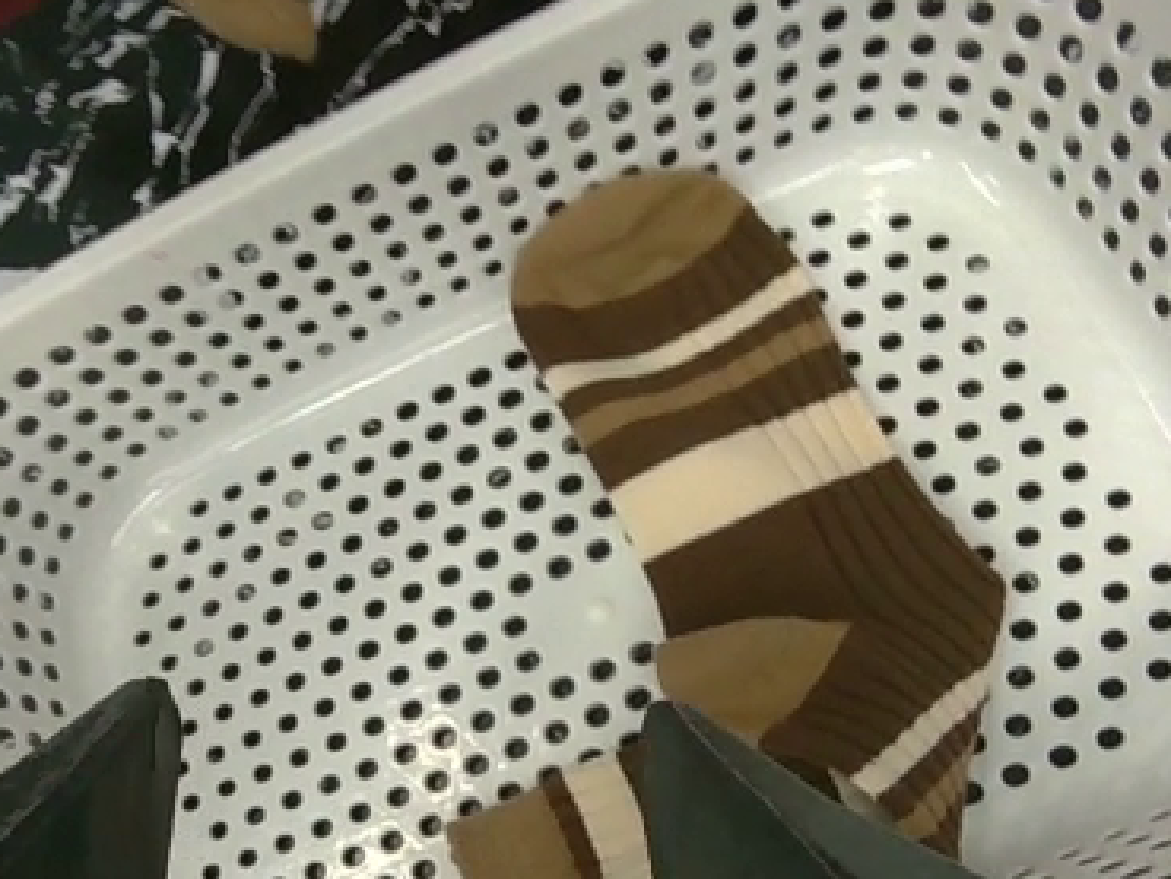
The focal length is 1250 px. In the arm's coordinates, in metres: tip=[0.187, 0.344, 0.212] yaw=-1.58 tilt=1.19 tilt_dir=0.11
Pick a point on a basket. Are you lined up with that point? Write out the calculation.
Basket: at (252, 458)
Spot straight below the gripper: (624, 850)
Gap right in the picture ≈ -0.107 m
Gap up in the picture ≈ 0.122 m
Picture right, in the arm's axes = (cos(yaw), sin(yaw)) = (cos(-1.58), sin(-1.58)) = (-0.009, -1.000)
Picture up, in the arm's axes = (-sin(yaw), cos(yaw)) = (1.000, -0.009)
Move = gap right * picture right + gap up * picture up = -0.107 * (-0.009, -1.000) + 0.122 * (1.000, -0.009) = (0.123, 0.106) m
Goal = tip + move = (0.187, 0.344) + (0.123, 0.106) = (0.310, 0.450) m
Length of the move = sqrt(0.123^2 + 0.106^2) = 0.162 m
Lined up (within 0.02 m)? 0.162 >= 0.02, so no
